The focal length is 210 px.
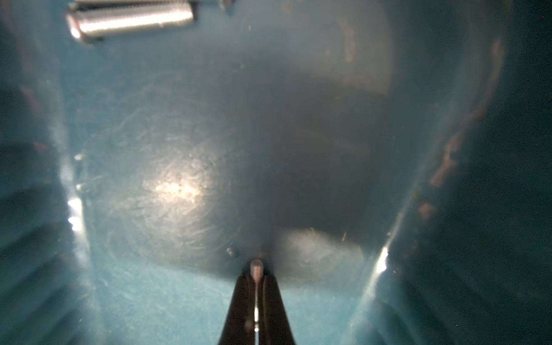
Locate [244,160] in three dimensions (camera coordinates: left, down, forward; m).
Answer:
(0.012, -0.004, 0.077)

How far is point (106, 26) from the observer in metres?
0.06

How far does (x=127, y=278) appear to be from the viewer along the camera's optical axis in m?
0.10

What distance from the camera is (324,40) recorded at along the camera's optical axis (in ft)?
0.21

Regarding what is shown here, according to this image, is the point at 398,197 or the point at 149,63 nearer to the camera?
the point at 149,63

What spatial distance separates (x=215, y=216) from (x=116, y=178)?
40mm

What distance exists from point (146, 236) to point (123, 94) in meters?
0.06

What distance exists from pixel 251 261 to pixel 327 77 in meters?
0.08

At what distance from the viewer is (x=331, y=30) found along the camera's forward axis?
0.203 ft

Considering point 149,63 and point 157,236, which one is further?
point 157,236

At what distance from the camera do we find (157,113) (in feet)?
0.22

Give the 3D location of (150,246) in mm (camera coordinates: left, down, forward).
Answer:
(56, 30, 89)

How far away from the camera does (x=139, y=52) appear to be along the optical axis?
0.197ft

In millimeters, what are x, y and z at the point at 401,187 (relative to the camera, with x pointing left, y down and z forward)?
(-48, 5, 84)

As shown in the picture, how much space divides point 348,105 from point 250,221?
5.5cm

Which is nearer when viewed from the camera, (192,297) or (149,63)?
(149,63)

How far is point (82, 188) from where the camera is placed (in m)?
0.08

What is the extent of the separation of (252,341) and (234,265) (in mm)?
34

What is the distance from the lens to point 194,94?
2.61 inches

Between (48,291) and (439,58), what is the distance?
0.546 feet

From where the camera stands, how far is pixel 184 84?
65 mm
